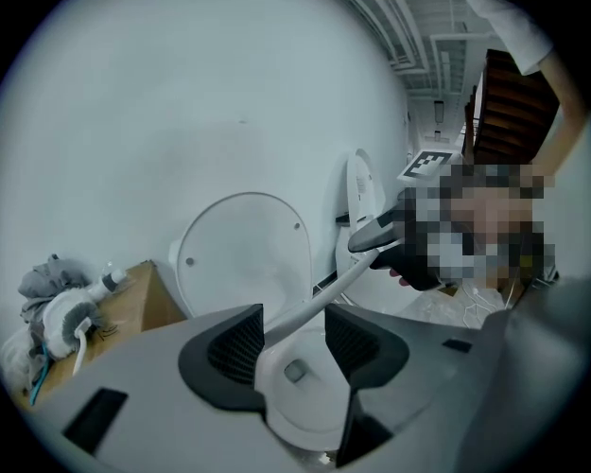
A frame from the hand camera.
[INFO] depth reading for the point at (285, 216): 36.7 cm.
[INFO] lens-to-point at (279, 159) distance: 54.4 cm.
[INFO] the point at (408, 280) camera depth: 17.8 cm.
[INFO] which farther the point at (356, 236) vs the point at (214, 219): The point at (214, 219).
